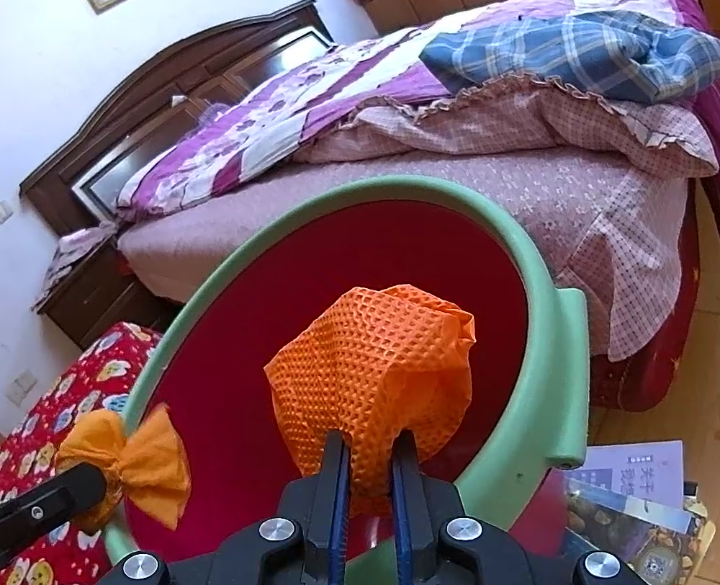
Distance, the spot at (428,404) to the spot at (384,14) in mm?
About 3366 mm.
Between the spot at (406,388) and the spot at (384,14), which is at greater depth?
The spot at (384,14).
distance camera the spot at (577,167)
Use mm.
About 397 mm.
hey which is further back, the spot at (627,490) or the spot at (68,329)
The spot at (68,329).
